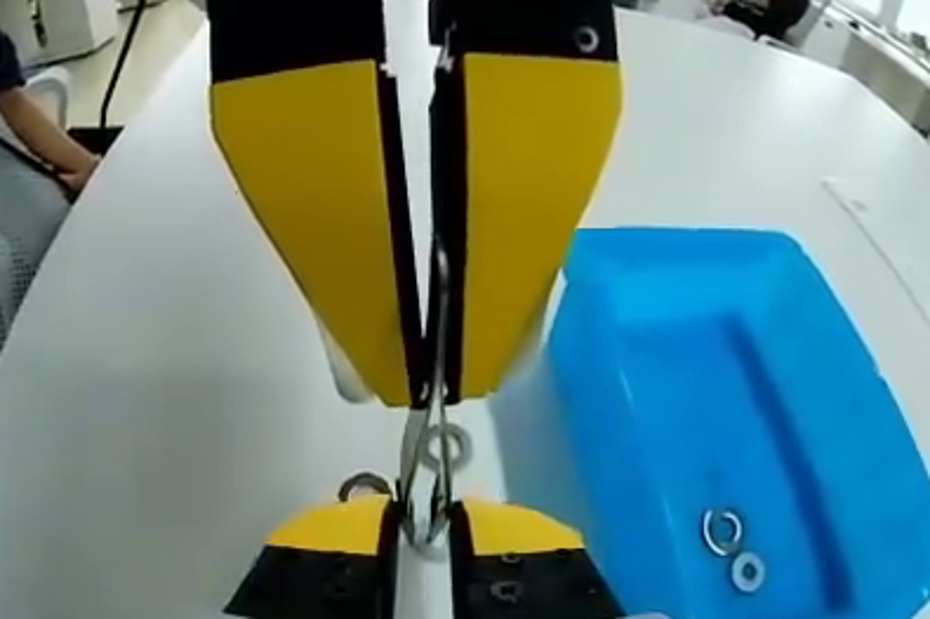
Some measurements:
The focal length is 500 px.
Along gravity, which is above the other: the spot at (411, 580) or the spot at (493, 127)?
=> The spot at (493, 127)
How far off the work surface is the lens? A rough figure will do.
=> 16 centimetres
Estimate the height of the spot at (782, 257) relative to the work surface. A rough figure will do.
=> 5 centimetres
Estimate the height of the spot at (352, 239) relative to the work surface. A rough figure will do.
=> 12 centimetres
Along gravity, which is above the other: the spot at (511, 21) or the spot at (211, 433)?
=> The spot at (511, 21)
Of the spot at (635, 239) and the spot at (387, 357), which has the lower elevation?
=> The spot at (635, 239)
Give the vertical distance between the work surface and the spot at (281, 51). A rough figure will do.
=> 14 centimetres
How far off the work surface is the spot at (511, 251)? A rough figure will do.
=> 12 centimetres
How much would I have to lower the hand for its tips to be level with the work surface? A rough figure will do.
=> 3 centimetres
